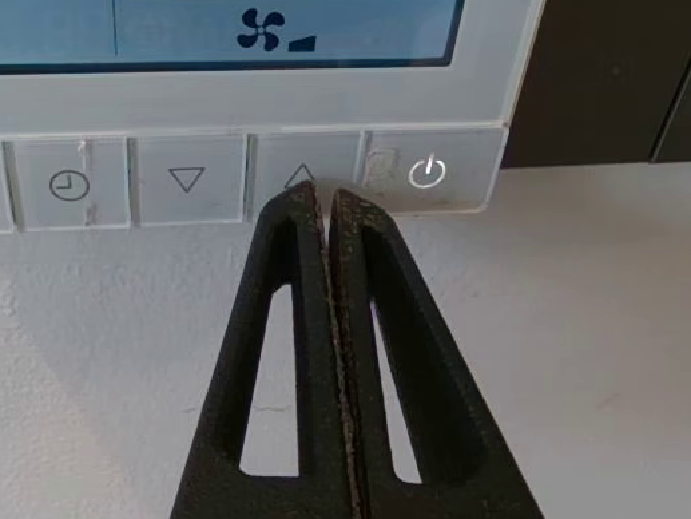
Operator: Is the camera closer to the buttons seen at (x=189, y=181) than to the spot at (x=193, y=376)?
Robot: yes
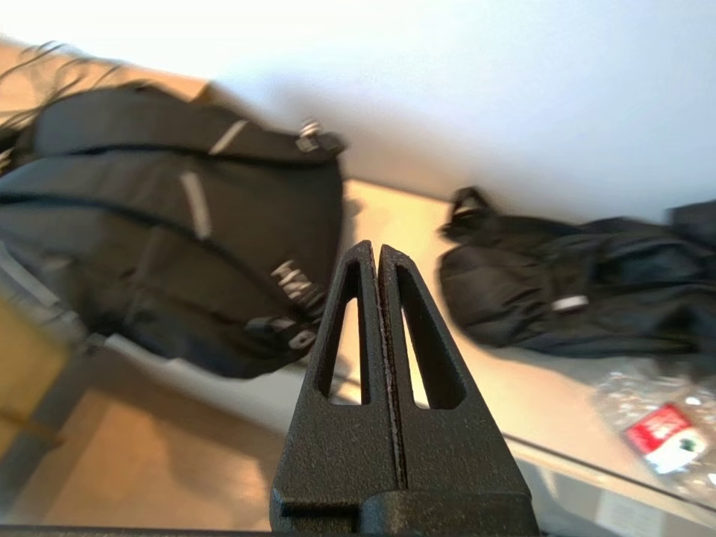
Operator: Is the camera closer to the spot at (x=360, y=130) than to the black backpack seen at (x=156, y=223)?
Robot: no
